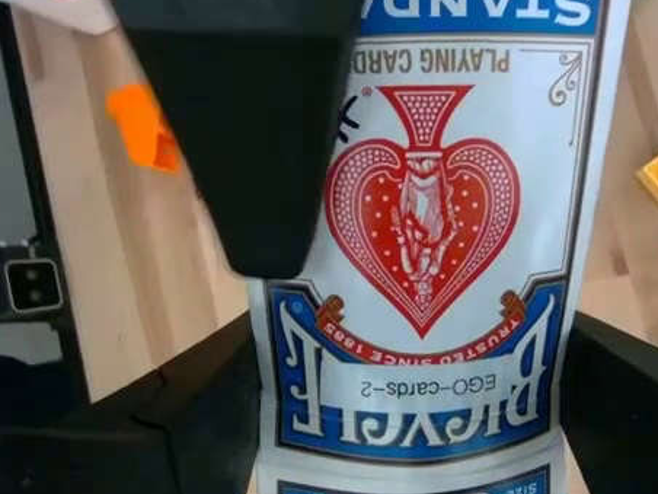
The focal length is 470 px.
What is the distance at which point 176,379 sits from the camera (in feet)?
0.241

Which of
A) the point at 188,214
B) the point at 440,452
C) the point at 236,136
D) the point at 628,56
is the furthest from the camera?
the point at 188,214

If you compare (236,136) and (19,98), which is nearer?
(236,136)

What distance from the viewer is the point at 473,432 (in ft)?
0.278

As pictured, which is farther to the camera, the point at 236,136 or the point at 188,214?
the point at 188,214

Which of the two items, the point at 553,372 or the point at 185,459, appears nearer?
the point at 185,459

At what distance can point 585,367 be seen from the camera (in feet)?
0.264

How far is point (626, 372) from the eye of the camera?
0.232 feet

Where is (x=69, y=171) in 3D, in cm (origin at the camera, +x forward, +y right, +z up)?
(44.3, -23.0, 6.7)

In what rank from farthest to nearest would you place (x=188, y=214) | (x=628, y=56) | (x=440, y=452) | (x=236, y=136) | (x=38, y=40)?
1. (x=38, y=40)
2. (x=188, y=214)
3. (x=628, y=56)
4. (x=440, y=452)
5. (x=236, y=136)

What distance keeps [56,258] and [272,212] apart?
436 millimetres

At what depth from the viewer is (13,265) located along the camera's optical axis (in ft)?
1.320

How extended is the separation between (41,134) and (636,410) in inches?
20.02

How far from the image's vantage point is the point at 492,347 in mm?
81

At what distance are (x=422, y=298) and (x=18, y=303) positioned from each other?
0.414 metres

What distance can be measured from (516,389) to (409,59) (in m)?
0.060

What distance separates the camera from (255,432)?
0.295 ft

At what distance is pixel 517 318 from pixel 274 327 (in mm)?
43

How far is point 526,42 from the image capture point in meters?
0.068

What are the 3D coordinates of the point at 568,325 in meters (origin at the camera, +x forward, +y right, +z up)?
(0.085, 0.045, -0.015)

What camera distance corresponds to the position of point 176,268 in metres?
0.408

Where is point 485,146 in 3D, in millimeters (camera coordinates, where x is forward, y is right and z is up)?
(72, 24, 15)

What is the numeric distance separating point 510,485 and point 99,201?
42.6 centimetres
